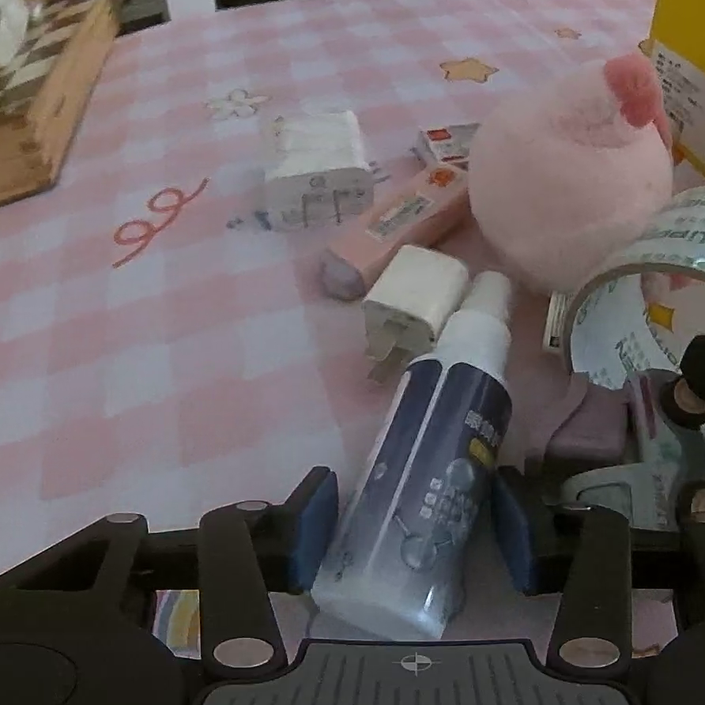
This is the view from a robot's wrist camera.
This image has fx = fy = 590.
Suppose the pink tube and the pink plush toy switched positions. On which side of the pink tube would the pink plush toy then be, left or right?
left
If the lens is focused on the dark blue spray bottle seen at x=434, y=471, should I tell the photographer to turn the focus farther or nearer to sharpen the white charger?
farther
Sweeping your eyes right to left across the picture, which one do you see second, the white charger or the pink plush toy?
the white charger
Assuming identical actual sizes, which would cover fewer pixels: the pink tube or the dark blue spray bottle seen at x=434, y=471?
the pink tube
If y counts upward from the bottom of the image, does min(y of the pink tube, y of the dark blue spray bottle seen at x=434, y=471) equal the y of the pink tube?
no
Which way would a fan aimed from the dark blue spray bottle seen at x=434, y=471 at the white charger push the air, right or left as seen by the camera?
left
